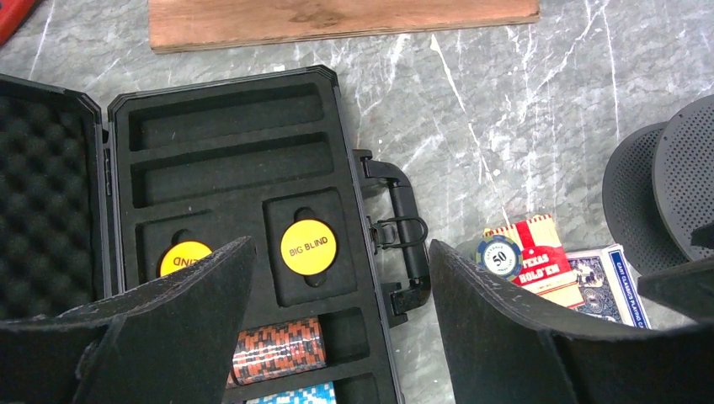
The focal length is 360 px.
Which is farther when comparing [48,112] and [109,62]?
[109,62]

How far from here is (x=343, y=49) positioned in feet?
1.34

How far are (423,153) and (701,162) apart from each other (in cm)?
25.0

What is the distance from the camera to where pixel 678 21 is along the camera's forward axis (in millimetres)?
443

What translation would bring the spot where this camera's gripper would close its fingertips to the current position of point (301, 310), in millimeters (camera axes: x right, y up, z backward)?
(-38, -68, -143)

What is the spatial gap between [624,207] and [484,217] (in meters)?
0.15

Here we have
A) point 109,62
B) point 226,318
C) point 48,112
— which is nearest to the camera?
point 226,318

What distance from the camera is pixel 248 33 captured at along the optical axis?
39.3 centimetres

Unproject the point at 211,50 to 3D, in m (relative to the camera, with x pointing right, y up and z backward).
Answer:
(-0.159, 0.170, -0.397)

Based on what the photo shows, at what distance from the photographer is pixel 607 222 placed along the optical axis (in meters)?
0.38

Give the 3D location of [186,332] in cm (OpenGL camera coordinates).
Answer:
(-4.2, -3.2, -9.0)

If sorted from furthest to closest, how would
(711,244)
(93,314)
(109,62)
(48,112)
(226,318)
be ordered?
(109,62) → (48,112) → (711,244) → (226,318) → (93,314)

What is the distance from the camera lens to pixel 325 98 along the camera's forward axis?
336 millimetres

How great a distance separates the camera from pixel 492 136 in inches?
15.54

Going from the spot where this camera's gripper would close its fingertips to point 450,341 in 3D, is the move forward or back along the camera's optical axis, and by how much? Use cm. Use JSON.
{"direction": "back", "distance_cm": 3.3}

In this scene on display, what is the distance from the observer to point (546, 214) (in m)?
0.38

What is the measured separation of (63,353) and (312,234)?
268 mm

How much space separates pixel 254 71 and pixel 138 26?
0.14 meters

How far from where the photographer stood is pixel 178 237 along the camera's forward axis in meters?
0.32

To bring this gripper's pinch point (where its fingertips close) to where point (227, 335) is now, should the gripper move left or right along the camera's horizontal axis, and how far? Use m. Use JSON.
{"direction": "left", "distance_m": 0.036}

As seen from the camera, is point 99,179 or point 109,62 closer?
point 99,179

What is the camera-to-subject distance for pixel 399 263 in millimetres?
358

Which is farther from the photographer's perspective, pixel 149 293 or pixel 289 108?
pixel 289 108

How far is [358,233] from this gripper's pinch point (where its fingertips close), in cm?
16.1

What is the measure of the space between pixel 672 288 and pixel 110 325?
282 millimetres

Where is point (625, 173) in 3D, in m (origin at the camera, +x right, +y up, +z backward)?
(0.284, 0.032, -0.379)

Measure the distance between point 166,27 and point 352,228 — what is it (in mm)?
302
